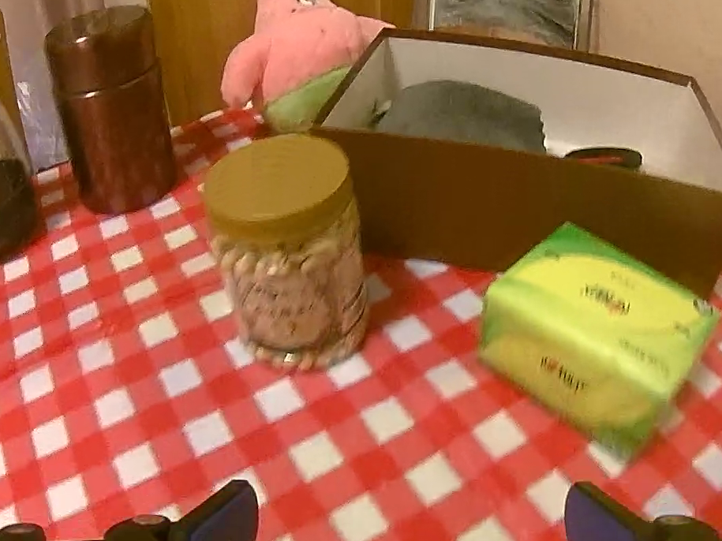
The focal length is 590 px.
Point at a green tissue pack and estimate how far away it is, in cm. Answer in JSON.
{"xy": [591, 329], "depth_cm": 33.3}
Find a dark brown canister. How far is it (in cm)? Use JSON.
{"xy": [110, 108], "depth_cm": 45.9}
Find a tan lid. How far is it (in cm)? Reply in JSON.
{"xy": [278, 182], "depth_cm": 33.7}
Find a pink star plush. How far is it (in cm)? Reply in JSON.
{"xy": [301, 28], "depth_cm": 54.0}
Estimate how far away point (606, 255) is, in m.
0.38
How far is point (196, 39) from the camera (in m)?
0.59
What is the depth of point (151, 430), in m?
0.37
